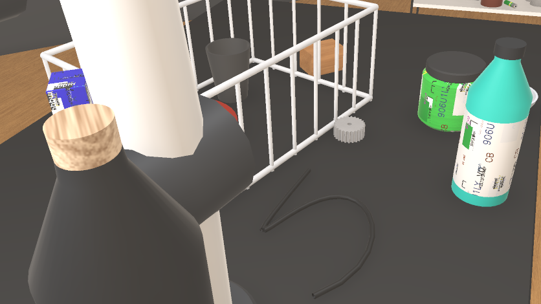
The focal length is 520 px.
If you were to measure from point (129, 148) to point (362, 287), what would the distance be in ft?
1.023

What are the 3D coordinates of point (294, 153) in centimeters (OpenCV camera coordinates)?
(3.3, 0.2, 73.3)

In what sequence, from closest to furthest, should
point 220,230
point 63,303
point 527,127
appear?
1. point 63,303
2. point 220,230
3. point 527,127

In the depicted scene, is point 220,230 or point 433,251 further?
point 433,251

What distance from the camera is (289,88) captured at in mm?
913

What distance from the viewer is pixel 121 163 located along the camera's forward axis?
23.1 centimetres

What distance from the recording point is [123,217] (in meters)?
0.230

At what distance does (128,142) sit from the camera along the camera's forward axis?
326 millimetres

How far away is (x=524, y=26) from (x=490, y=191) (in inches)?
24.72

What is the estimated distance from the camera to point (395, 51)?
1019 millimetres

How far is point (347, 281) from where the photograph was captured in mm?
545

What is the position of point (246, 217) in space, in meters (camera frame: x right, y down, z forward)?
(-0.029, 0.080, 0.635)

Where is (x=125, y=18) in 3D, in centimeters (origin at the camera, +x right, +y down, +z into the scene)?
(-8.0, -7.4, 28.6)

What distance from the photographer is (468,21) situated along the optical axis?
3.711 ft

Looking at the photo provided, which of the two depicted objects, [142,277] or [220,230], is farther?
[220,230]

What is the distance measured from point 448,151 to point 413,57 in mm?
316

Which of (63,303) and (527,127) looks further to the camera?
(527,127)

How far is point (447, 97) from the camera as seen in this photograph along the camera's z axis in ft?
2.413

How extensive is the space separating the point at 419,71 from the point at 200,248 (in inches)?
30.19

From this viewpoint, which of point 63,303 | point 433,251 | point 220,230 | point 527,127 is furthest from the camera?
point 527,127

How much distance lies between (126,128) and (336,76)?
1.575ft

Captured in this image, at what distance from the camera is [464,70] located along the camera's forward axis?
2.372 feet

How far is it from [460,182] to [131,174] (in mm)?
495
